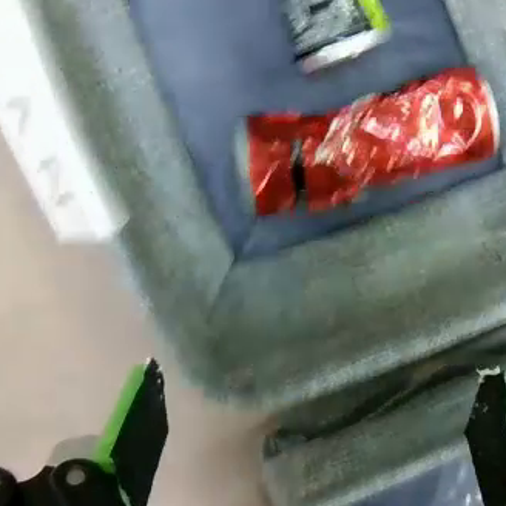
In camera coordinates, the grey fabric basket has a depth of 28 centimeters.
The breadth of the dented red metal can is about 4 centimeters.
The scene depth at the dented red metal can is 26 centimeters.
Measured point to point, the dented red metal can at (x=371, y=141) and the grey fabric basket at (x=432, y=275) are 8 centimeters apart.
